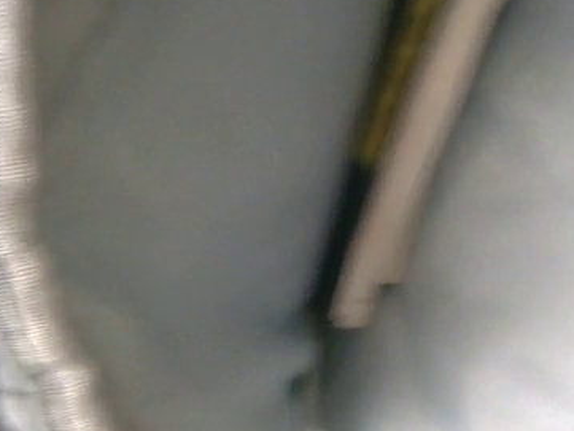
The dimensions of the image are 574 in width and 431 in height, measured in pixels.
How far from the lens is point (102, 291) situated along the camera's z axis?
0.650 feet

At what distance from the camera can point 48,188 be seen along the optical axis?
18.2cm

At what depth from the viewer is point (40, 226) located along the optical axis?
7.10 inches

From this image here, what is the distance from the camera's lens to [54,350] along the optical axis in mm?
182

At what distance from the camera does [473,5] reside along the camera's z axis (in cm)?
24.5

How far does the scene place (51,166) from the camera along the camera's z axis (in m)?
0.183
